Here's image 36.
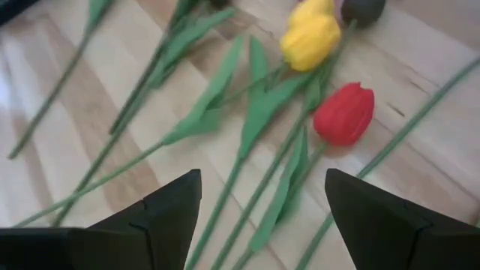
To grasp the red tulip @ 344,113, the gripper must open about 1.8 inches.
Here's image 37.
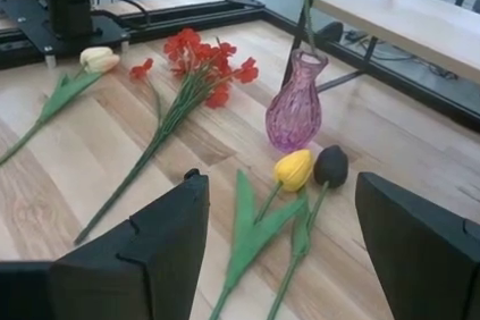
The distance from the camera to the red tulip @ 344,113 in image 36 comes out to 6.3 inches.
